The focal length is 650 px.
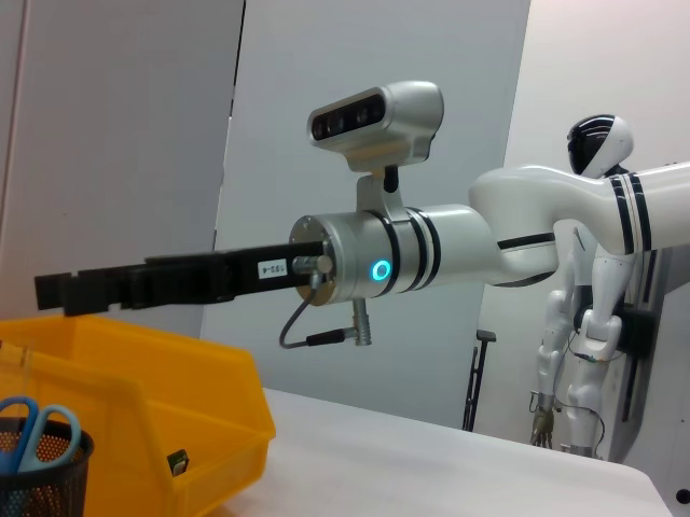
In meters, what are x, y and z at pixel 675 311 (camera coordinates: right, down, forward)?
(0.952, 0.145, 1.874)

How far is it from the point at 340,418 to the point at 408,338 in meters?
0.195

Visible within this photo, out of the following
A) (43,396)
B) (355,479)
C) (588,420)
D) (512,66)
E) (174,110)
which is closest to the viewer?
(43,396)

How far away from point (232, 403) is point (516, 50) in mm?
652

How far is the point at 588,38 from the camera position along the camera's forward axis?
2.424 m

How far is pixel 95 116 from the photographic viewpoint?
63.7cm

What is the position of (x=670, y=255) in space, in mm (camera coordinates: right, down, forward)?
(940, -14, 1881)

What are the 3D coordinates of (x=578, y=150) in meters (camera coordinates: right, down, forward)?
(0.739, -0.341, 2.038)

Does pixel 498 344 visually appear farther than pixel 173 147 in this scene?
Yes

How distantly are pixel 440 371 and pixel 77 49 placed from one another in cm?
62.9

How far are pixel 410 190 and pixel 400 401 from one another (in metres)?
0.306

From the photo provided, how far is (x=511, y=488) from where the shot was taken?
0.654 metres

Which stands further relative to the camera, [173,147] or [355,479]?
[173,147]

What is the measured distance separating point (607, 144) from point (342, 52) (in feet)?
4.396

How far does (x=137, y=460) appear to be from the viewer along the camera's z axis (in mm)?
425

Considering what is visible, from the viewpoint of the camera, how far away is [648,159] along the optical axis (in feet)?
7.954

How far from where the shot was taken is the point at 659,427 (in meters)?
1.902

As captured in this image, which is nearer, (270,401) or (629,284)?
(270,401)

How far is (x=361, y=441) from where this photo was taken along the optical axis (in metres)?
0.730

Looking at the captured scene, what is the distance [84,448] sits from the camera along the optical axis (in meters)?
0.362

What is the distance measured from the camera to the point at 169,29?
2.428 ft

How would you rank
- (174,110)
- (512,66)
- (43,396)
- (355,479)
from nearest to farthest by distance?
(43,396) < (355,479) < (174,110) < (512,66)

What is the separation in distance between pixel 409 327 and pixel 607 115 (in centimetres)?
138.6
